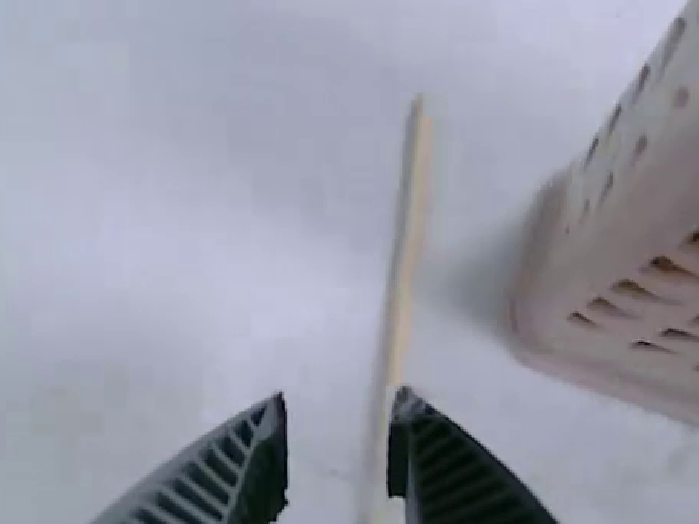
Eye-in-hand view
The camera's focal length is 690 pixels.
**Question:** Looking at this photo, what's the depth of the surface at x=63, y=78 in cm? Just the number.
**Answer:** 24.7

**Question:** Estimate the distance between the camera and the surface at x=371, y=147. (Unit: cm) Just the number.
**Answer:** 23.8

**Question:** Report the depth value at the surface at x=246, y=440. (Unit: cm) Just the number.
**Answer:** 11.5

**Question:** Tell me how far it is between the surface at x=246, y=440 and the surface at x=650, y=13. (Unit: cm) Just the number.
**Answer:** 22.0

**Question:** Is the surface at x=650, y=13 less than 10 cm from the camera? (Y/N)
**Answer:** N

